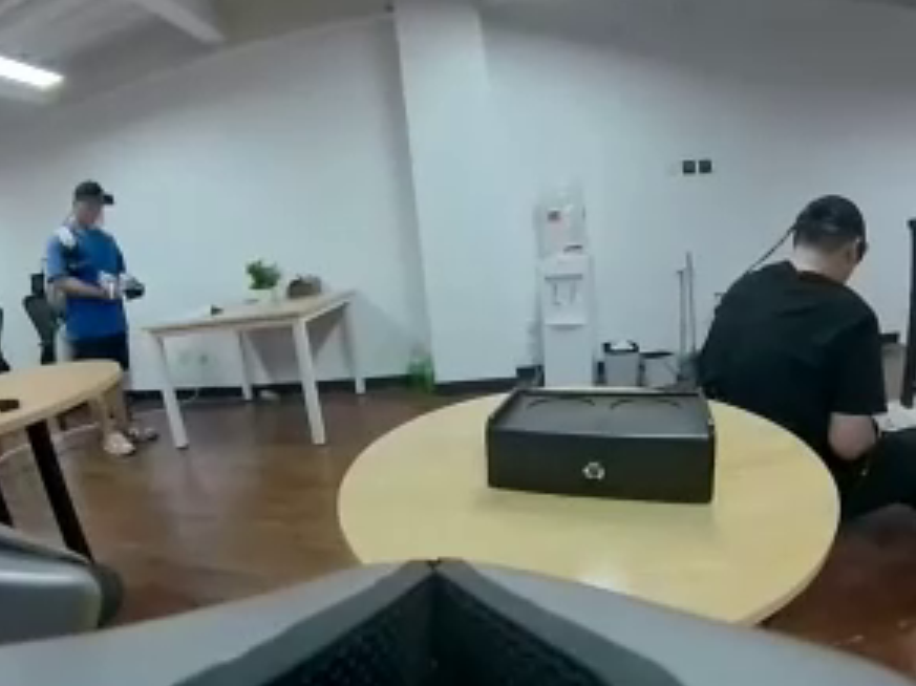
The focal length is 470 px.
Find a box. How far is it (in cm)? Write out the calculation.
Position in the image: (602, 448)
Edges: (485, 441), (715, 449)
Span in the image = sqrt((715 - 485)^2 + (449 - 441)^2) = 230 px
Actual span: about 24.1 cm
Depth = focal length * actual span / span in the image = 470 * 24.1 / 230 = 49.2 cm
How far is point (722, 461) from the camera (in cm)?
50.9
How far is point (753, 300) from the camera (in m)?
1.143
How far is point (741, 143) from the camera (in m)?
2.702
